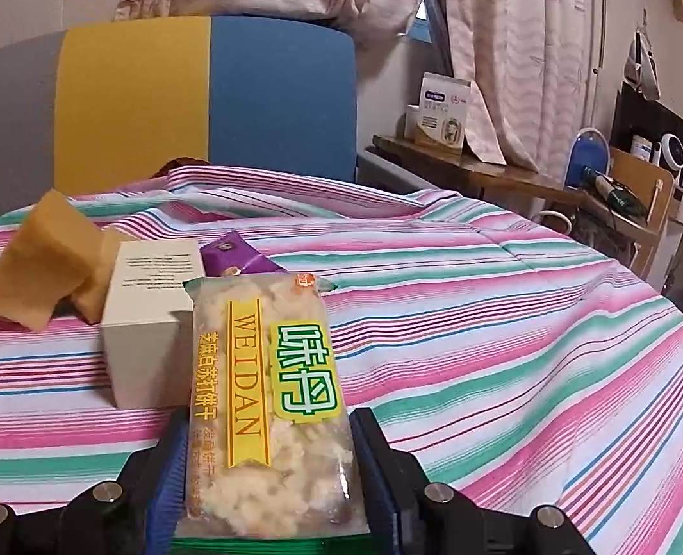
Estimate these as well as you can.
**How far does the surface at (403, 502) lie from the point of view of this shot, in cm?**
7.4 centimetres.

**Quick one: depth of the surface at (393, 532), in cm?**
6.7 centimetres.

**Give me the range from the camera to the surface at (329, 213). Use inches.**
20.3 inches.

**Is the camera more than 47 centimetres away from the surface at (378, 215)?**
Yes.

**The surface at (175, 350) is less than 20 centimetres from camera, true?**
Yes.

